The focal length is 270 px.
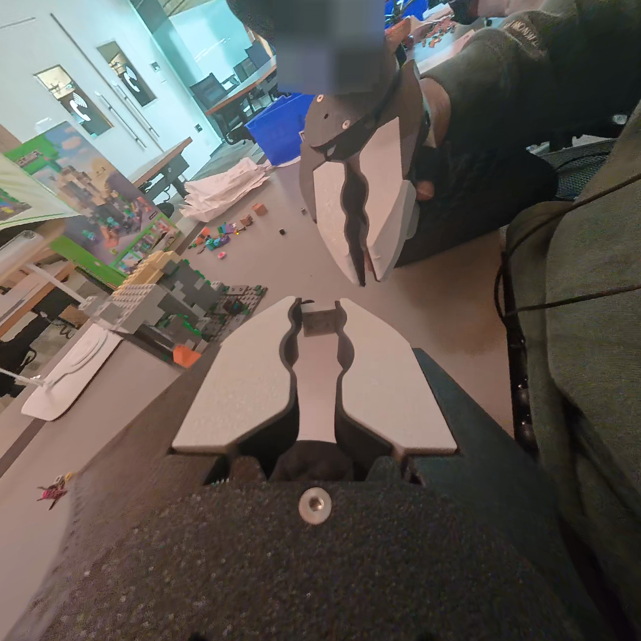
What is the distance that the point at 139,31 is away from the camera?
4.43 metres

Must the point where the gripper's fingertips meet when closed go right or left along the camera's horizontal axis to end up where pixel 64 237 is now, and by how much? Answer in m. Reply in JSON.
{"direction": "left", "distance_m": 0.472}

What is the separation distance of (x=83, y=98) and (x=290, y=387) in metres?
5.99

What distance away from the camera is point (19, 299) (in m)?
1.37

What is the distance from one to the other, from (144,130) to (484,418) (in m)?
6.29

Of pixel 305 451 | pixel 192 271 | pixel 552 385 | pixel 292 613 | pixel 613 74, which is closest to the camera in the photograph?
pixel 292 613

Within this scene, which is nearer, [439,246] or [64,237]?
[439,246]

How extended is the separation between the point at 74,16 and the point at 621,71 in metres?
6.47

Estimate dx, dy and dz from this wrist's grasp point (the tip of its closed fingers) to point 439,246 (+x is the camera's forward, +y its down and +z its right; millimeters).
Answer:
(103, -59, 111)

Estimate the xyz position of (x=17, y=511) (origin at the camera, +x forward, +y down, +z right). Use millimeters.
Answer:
(294, 209, -332)

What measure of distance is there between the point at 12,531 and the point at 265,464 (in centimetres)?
40.8

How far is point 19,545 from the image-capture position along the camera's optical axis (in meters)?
0.26

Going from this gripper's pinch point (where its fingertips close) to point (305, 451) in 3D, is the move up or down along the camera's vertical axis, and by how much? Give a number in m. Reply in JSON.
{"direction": "down", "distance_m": 0.094}

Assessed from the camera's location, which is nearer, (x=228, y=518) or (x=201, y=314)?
(x=228, y=518)

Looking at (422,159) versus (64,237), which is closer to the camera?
(422,159)

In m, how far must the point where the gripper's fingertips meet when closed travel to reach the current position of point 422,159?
0.13

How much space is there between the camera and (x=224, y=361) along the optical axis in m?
0.09

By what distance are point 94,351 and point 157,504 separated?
0.53 metres

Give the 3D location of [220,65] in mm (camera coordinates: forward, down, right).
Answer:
(4967, -4707, -1853)

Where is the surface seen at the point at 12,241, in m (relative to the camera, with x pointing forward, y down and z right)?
(0.373, -0.110, -0.428)

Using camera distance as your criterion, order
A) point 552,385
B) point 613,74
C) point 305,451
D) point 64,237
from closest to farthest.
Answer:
1. point 552,385
2. point 305,451
3. point 613,74
4. point 64,237

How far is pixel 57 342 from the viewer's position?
106.50 inches

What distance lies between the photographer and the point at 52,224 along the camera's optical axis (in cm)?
41.5

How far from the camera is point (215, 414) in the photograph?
70mm

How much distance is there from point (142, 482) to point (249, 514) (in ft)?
0.08

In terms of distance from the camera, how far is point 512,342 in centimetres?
17.7

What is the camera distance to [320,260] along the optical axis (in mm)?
331
